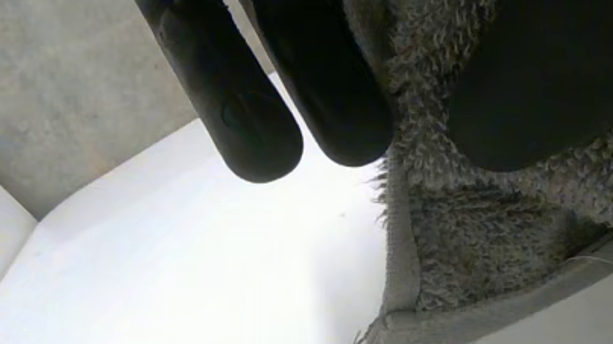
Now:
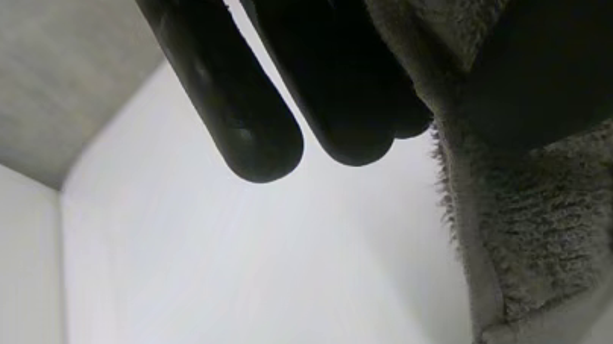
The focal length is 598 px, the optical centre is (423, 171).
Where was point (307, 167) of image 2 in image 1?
[255, 254]
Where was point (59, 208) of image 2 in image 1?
[30, 235]
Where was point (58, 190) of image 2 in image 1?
[38, 219]
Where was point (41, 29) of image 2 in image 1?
[83, 53]
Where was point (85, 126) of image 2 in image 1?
[92, 162]
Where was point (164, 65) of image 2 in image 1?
[192, 123]
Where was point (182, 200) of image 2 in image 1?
[123, 259]
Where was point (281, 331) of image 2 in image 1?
out of view
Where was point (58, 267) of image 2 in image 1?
out of view
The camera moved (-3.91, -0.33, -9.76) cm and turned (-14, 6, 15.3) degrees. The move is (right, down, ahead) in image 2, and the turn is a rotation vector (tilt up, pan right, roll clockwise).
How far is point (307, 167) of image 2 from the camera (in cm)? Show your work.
Match in image 1: (255, 254)
Lens distortion: small
Corrected for the turn = (255, 254) rotated by (14, -6, -15.3) degrees = (198, 160)
Disparity in x = 198 - 307 = -109 px
Pixels from centre = 198 - 423 = -225 px
Depth = (focal length × move right - pixels from centre × move ahead) / disparity = (598 × (-3.91) - (-225) × (-9.76)) / (-109) = (-2338.18 - 2196) / (-109) = -4534.18 / (-109) = 41.6 cm
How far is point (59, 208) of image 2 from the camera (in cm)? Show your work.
Match in image 1: (30, 235)
Lens distortion: small
Corrected for the turn = (30, 235) rotated by (14, -6, -15.3) degrees = (-44, 206)
Disparity in x = -44 - 59 = -103 px
Pixels from centre = -44 - 423 = -467 px
Depth = (focal length × move right - pixels from centre × move ahead) / disparity = (598 × (-3.91) - (-467) × (-9.76)) / (-103) = (-2338.18 - 4557.92) / (-103) = -6896.1 / (-103) = 67.0 cm
